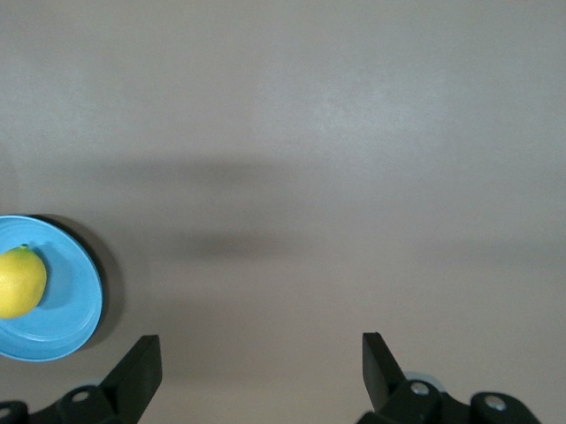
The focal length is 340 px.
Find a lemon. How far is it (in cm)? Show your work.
Position in the image: (20, 281)
Endpoints: (23, 245), (23, 314)
Size in the image = 314 − 245 = 69 px
Physical size ≈ 8.4 cm
Distance from the camera = focal length × physical size / size in the image = 340 × 8.4 / 69 = 41.4 cm
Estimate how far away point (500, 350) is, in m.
0.452
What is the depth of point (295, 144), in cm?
40.7
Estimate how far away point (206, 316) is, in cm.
45.8
